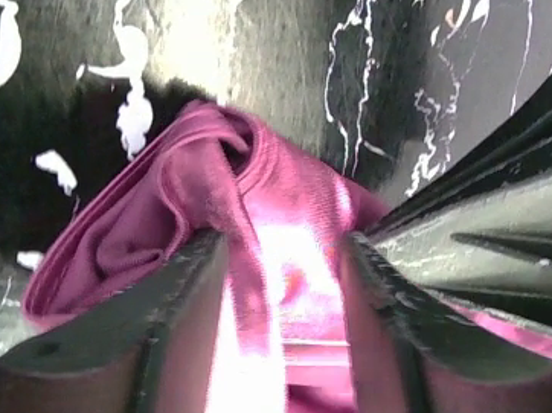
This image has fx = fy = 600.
Prompt: How far is the cloth at pixel 218,169 laterally from where the fingertips are, in cm? Count right as positive.
Response: -1.3

Prompt: What's the camera depth reading for the cloth at pixel 218,169, in cm?
Response: 13.1

